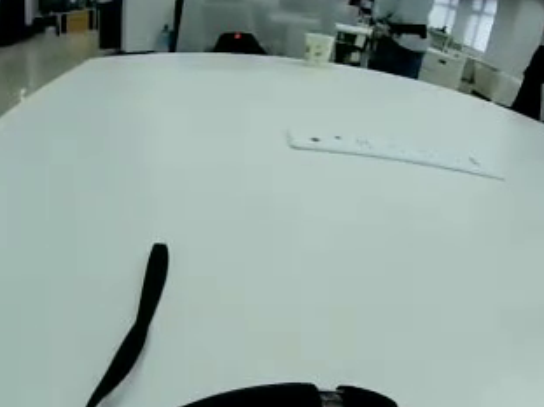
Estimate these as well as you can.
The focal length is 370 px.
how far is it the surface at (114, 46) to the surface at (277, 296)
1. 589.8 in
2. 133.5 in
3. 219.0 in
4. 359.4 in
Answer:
3. 219.0 in
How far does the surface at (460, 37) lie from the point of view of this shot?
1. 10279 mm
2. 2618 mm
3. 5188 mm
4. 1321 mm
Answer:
3. 5188 mm
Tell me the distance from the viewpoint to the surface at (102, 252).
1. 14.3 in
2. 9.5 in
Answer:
2. 9.5 in
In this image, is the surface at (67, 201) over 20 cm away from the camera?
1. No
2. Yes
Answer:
2. Yes
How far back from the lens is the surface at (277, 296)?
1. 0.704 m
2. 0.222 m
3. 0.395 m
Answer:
2. 0.222 m
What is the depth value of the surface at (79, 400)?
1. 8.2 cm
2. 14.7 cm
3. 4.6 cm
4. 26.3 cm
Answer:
2. 14.7 cm
